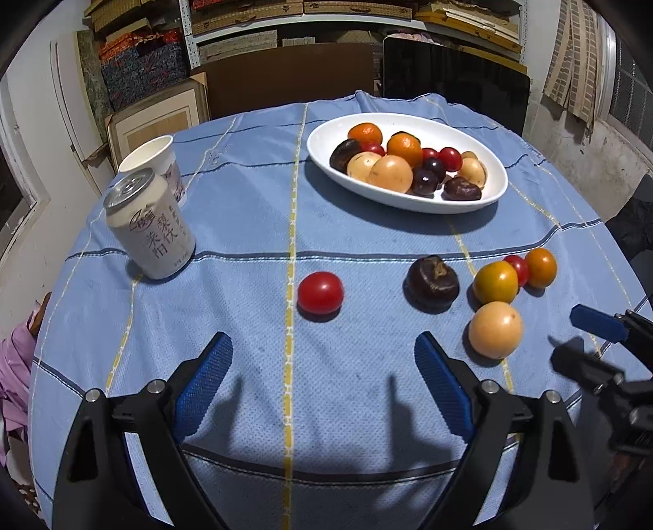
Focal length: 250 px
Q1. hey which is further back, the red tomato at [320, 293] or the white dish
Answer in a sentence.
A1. Between the red tomato at [320, 293] and the white dish, the one lying at greater depth is the white dish.

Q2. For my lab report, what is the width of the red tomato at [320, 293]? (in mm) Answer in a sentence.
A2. A gripper closing on the red tomato at [320, 293] needs an opening of about 31 mm.

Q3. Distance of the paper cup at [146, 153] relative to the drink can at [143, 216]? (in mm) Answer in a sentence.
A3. The 3D distance between the drink can at [143, 216] and the paper cup at [146, 153] comes to 139 mm.

